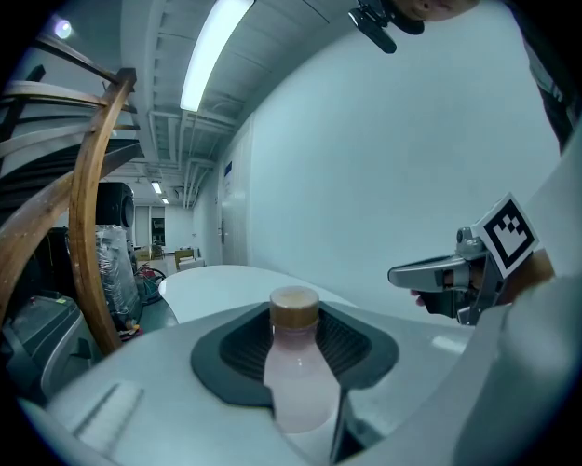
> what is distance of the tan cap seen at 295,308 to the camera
0.077 m
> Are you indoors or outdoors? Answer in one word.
Indoors
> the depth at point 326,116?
0.524 m
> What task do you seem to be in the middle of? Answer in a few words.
Handling a small capped bottle
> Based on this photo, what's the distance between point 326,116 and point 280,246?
0.697 m
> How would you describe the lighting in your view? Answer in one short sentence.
The scene is lit by bright overhead strip lights with a cool tint.
